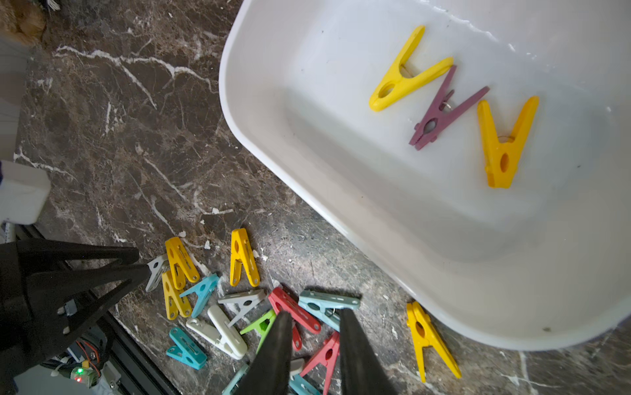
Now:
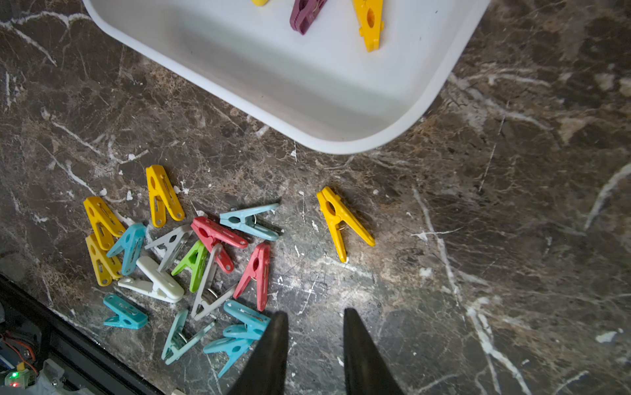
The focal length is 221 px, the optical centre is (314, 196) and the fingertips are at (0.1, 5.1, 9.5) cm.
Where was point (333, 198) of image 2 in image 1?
[423, 319]
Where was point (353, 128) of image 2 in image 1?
[456, 256]
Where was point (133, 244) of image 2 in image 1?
[206, 293]
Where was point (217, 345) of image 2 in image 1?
out of view
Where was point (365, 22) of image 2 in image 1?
[498, 164]
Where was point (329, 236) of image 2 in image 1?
[409, 348]
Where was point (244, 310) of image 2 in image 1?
[305, 386]
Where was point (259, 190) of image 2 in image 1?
[340, 280]
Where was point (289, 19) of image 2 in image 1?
[410, 138]
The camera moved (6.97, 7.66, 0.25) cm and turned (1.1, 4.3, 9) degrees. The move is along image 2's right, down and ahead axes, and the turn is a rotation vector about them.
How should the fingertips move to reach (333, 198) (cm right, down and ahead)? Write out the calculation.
In image 1: (423, 319)
Lens distortion: small, but non-square pixels can throw off triangulation
Estimated depth ~ 16.9 cm
Right of the camera = (x - centre x) * depth / focal length = (333 - 314) * 16.9 / 221 = 1.5 cm
Down from the camera = (y - centre y) * depth / focal length = (198 - 196) * 16.9 / 221 = 0.2 cm
Offset = (right, down, depth) - fingertips = (1.5, 0.2, 16.9) - (0.1, 5.1, 9.5) = (1.4, -4.9, 7.4) cm
Would closing now pinch that exact spot? no
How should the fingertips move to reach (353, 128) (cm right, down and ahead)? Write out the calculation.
In image 1: (456, 256)
Lens distortion: small, but non-square pixels can throw off triangulation
Estimated depth ~ 16.7 cm
Right of the camera ~ 3.0 cm
Down from the camera ~ -4.7 cm
Offset = (right, down, depth) - fingertips = (3.0, -4.7, 16.7) - (0.1, 5.1, 9.5) = (2.9, -9.8, 7.2) cm
Would closing now pinch that exact spot? no
